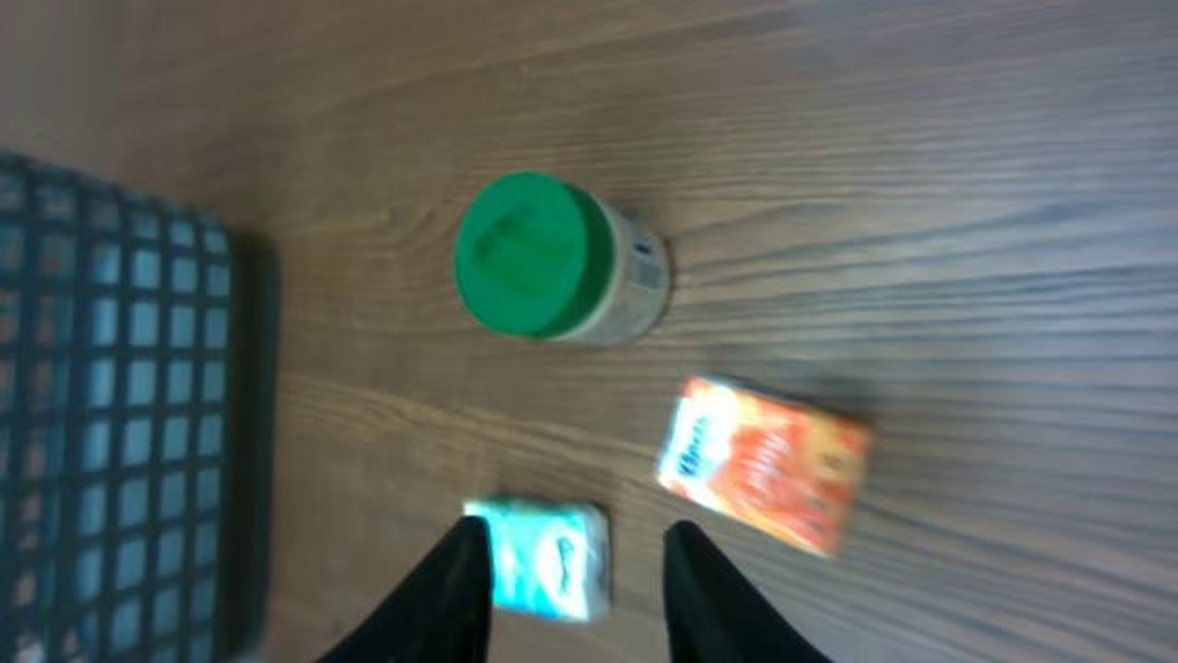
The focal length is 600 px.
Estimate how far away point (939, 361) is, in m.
0.232
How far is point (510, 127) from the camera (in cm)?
35.4
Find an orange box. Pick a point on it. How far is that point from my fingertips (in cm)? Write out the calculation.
Where the fingertips would meet: pixel (582, 548), depth: about 9.5 cm
Orange box: pixel (762, 461), depth: about 23.8 cm
Forward = object depth - fingertip depth = 23.8 - 9.5 = 14.3 cm
Right of the fingertips: about 7.2 cm
Down from the fingertips: about 1.8 cm
Total distance = sqrt(forward^2 + right^2 + down^2) = sqrt(14.3^2 + 7.2^2 + 1.8^2) = 16.1 cm
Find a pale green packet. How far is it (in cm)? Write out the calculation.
Location: (549, 536)
Opposite edges: (536, 501), (536, 614)
Size in the image = 614 - 501 = 113 px
Actual size: about 5.3 cm
Depth = focal length * actual size / size in the image = 600 * 5.3 / 113 = 28.1 cm
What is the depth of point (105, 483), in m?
0.347
